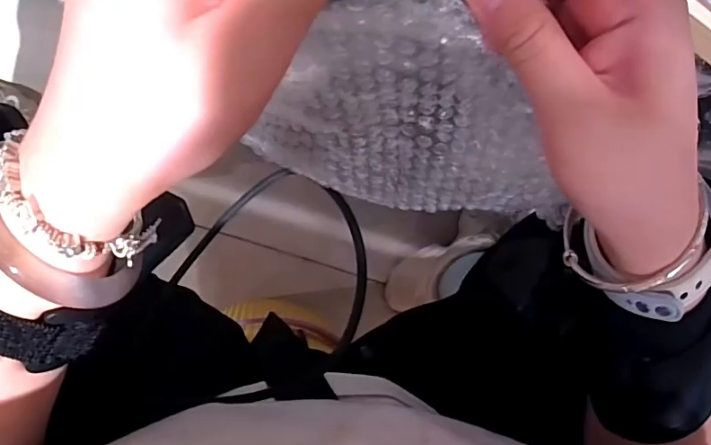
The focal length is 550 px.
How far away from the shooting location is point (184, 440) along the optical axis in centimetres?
19.0

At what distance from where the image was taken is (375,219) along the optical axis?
2.349ft

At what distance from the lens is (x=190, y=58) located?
0.112 metres

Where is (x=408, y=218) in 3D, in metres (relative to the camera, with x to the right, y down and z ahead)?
(0.070, -0.005, 0.720)

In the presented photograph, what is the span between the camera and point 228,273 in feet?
2.334

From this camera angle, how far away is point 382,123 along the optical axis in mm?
201

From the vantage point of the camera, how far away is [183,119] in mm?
118

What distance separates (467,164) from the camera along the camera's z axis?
0.697ft

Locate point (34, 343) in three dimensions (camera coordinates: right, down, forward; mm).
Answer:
(-102, 39, 152)

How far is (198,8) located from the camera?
11.5cm

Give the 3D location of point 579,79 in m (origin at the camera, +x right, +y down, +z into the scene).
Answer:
(0.062, -0.037, 0.135)

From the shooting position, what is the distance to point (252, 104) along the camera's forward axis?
12.5cm
